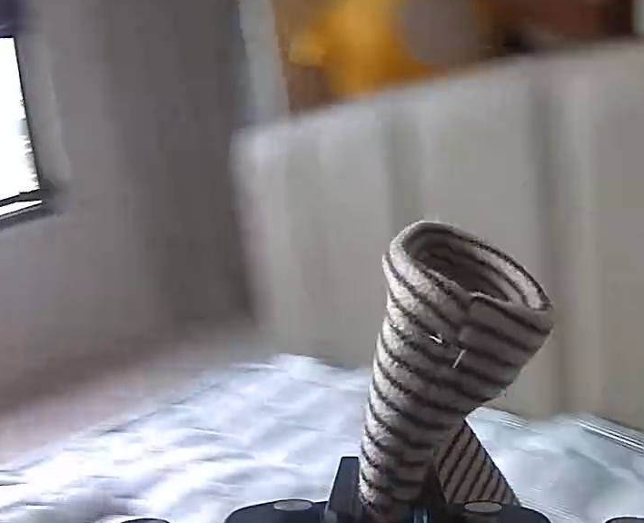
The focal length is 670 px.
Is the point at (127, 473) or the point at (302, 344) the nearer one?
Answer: point at (127, 473)
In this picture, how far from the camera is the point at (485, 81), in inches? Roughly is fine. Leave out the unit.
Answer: 24
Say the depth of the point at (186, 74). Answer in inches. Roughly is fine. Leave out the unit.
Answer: 65
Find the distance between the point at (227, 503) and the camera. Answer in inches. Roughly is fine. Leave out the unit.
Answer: 21
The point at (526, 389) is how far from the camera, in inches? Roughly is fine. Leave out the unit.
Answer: 25
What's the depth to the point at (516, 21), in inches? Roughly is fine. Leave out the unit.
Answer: 39
